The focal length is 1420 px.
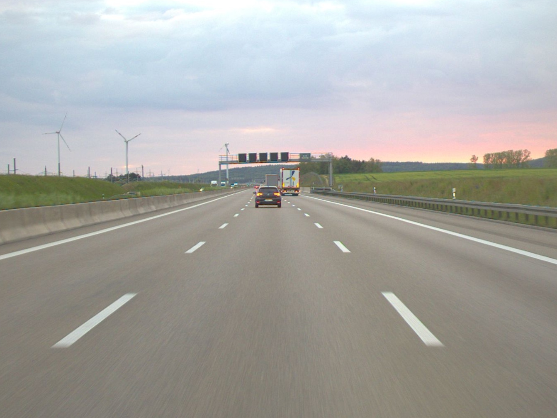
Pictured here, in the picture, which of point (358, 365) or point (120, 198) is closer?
point (358, 365)

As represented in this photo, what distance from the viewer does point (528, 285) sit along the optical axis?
21148mm

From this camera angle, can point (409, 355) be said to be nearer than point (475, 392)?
No

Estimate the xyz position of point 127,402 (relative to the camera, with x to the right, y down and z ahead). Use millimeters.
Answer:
(-1046, 1331, 9855)

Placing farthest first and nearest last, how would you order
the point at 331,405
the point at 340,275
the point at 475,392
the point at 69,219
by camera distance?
the point at 69,219 > the point at 340,275 > the point at 475,392 > the point at 331,405

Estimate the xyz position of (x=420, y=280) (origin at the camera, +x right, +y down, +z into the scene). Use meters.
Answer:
(2.22, 1.11, 22.13)

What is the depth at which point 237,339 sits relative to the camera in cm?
1387

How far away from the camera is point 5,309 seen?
16860mm

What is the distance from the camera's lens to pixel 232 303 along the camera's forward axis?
18054 millimetres

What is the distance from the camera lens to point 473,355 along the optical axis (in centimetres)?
1261

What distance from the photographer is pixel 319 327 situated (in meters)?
15.0

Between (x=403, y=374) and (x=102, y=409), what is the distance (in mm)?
2834

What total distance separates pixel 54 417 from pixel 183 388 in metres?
1.53

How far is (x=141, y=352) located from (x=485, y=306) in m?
6.27

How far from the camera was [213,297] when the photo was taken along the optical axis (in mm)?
18904

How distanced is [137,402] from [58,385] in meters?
1.08

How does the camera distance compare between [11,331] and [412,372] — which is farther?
[11,331]

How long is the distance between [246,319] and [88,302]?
2914mm

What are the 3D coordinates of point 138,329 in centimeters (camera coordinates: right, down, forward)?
(-145, 124, 1471)

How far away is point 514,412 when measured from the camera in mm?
9484

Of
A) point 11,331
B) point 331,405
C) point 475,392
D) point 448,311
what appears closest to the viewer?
point 331,405

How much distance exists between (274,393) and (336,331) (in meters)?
4.43

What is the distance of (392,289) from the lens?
20.1 meters
